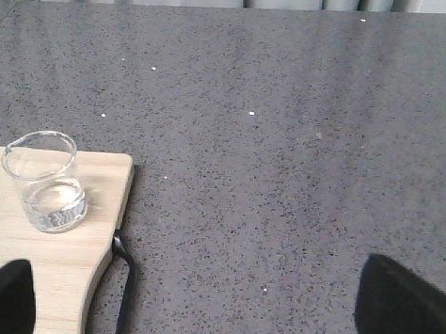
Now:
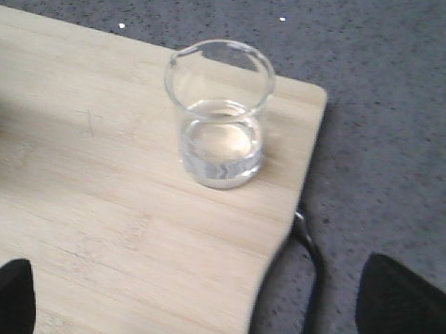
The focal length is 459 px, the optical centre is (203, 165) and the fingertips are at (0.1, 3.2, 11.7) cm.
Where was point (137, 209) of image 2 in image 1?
out of view
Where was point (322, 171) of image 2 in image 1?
[135, 209]
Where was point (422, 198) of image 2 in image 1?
[201, 212]
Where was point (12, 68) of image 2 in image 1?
out of view
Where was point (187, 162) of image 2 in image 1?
[31, 219]
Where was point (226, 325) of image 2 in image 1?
[66, 314]
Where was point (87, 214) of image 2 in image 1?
out of view
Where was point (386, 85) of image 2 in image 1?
[176, 147]
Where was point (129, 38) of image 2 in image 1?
out of view
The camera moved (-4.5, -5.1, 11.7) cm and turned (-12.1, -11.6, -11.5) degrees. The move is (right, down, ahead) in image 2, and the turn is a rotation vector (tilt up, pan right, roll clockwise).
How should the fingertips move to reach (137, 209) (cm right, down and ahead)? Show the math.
Match in image 1: out of view, so can't triangulate
Depth ≈ 23.1 cm
Right of the camera = (x - centre x) × depth / focal length = (137 - 203) × 23.1 / 459 = -3.3 cm
Down from the camera = (y - centre y) × depth / focal length = (209 - 165) × 23.1 / 459 = 2.2 cm
Offset = (right, down, depth) - fingertips = (-3.3, 2.2, 23.1) - (0.1, 3.2, 11.7) = (-3.4, -1.0, 11.4) cm
Would closing now pinch that exact spot? no
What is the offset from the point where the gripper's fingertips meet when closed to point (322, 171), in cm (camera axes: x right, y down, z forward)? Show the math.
Match in image 1: (135, 209)
Lens distortion: small
With the camera's turn undone = (135, 209) rotated by (12.1, 11.6, 11.5) degrees = (230, 107)
Shift in x = 230 - 322 = -92 px
Pixels from centre = 230 - 203 = 27 px
Depth = (focal length × move right - pixels from centre × move ahead) / shift = (459 × (-4.5) - 27 × 11.7) / (-92) = (-2065.5 - 315.9) / (-92) = -2381.4 / (-92) = 25.9 cm
Right of the camera = (x - centre x) × depth / focal length = (322 - 203) × 25.9 / 459 = 6.7 cm
Down from the camera = (y - centre y) × depth / focal length = (171 - 165) × 25.9 / 459 = 0.3 cm
Offset = (right, down, depth) - fingertips = (6.7, 0.3, 25.9) - (0.1, 3.2, 11.7) = (6.6, -2.9, 14.2) cm
Would closing now pinch that exact spot? no
